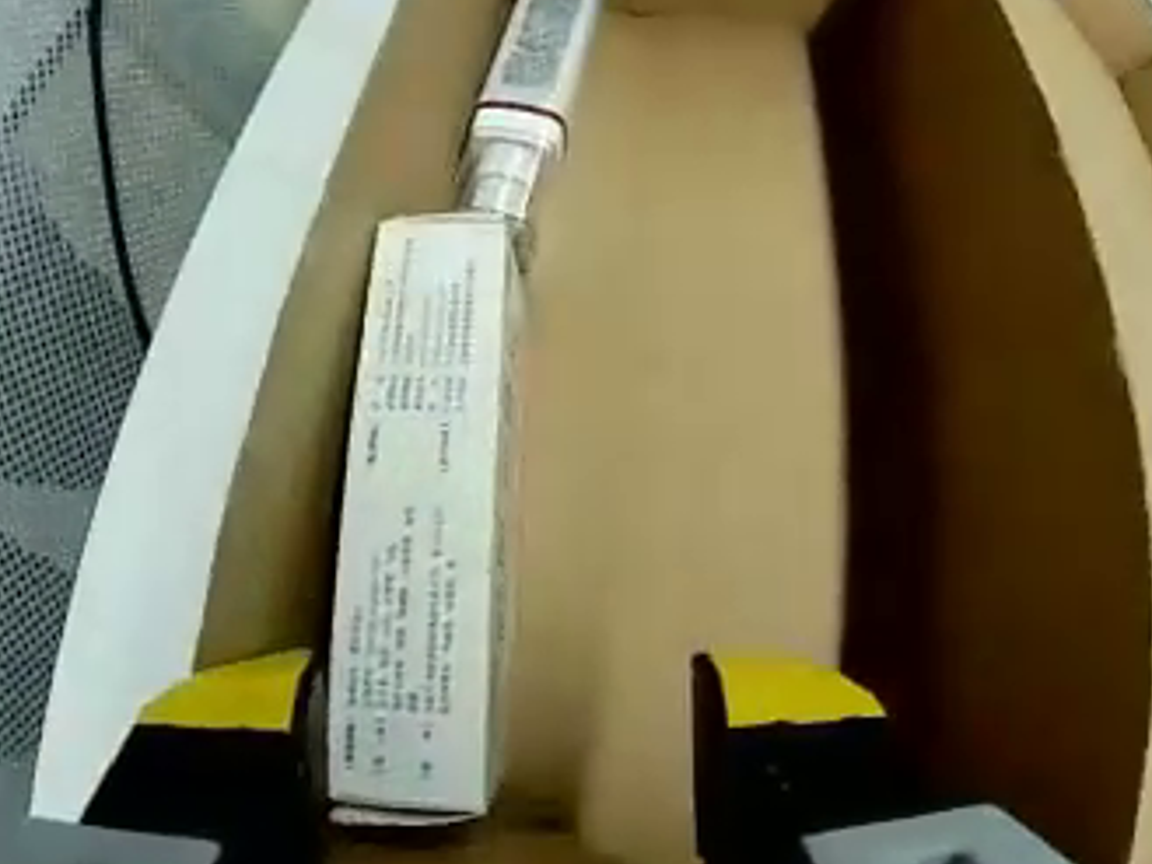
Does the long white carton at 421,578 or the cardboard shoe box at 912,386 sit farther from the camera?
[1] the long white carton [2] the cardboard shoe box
[2]
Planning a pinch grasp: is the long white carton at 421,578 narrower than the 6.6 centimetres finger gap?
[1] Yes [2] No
[1]
